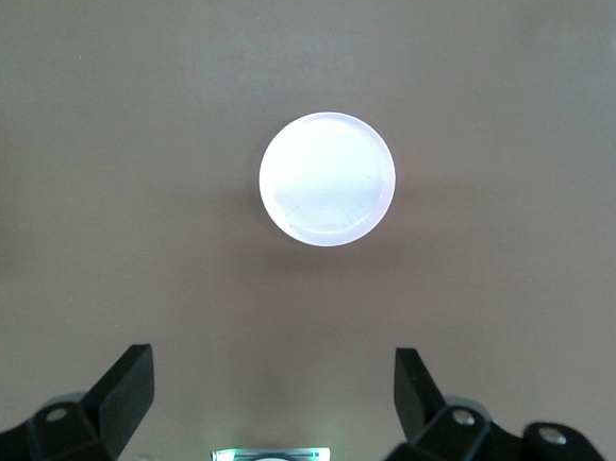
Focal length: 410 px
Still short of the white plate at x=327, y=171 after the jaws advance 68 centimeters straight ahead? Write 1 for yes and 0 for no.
0

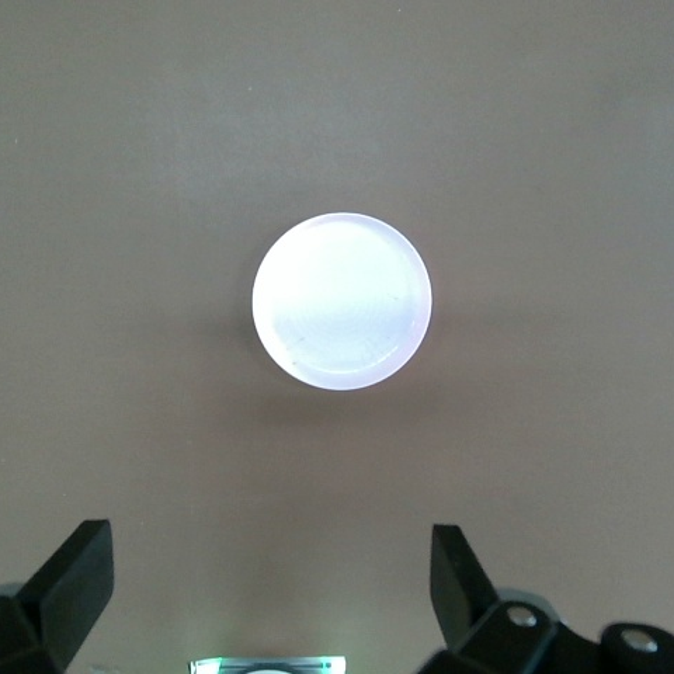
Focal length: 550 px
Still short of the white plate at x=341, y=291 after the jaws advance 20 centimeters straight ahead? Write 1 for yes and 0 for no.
1

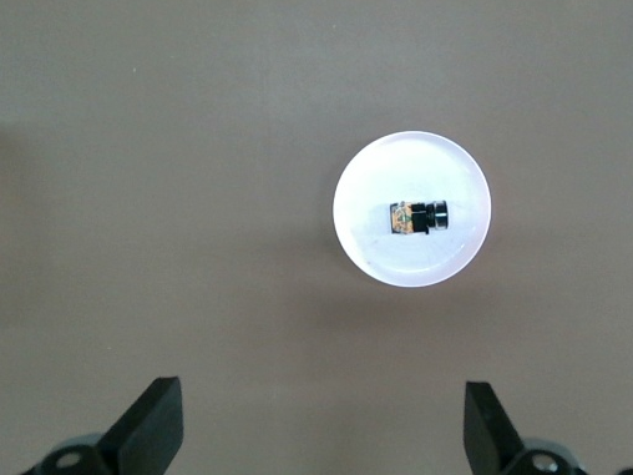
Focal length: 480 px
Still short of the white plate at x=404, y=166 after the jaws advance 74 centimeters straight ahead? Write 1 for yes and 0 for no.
0

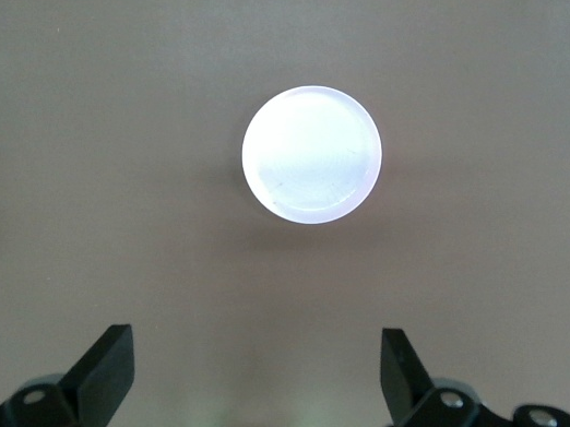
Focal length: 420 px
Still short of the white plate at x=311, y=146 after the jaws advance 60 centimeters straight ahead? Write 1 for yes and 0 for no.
0

